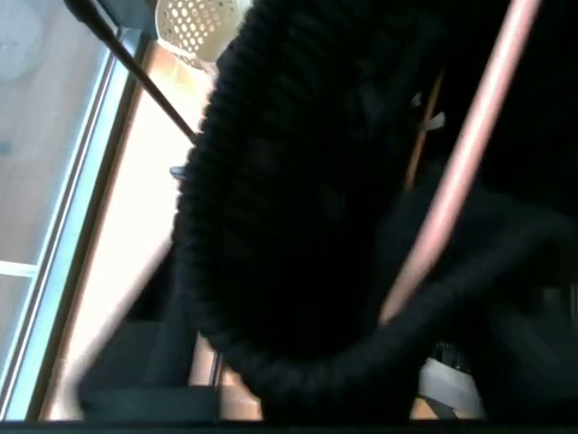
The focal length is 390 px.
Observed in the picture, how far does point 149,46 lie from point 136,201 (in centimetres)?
62.1

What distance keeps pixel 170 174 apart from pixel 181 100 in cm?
28.5

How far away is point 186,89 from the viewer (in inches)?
55.76

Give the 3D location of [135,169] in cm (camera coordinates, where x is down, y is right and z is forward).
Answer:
(-16.2, -52.1, 134.6)

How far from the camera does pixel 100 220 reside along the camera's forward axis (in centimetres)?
131.4

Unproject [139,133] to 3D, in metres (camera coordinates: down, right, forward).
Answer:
(-0.292, -0.521, 1.380)

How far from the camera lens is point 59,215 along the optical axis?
128.2cm

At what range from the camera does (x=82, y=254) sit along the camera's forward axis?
4.205 feet

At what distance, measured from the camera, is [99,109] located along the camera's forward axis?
1.376 meters

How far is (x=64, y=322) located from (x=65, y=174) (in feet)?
1.537

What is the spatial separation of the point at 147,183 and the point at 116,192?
0.112 metres

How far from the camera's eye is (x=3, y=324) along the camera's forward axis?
109.8cm

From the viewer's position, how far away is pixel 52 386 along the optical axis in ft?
3.917

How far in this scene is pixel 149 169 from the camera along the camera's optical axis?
1.338 metres

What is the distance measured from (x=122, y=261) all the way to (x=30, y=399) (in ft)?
1.508

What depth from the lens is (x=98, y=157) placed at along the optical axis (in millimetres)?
1330

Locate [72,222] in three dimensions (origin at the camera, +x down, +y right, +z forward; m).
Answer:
(0.018, -0.697, 1.275)

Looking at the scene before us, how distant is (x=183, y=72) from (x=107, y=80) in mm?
267
